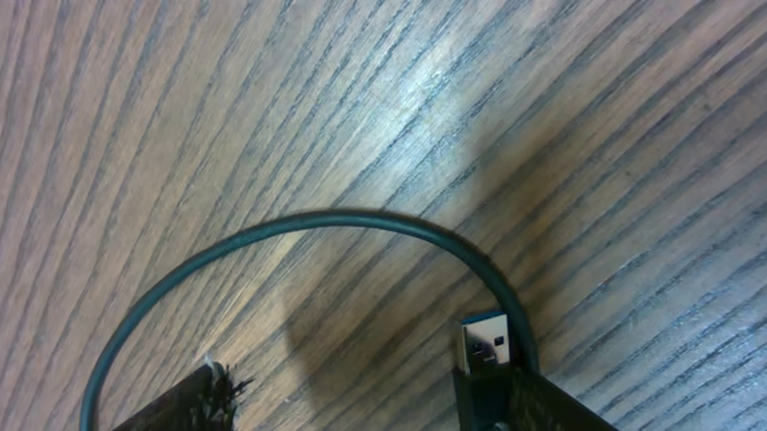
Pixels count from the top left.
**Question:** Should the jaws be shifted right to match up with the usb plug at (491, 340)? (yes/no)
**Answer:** yes

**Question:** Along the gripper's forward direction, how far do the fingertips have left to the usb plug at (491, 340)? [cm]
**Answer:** 1.0 centimetres

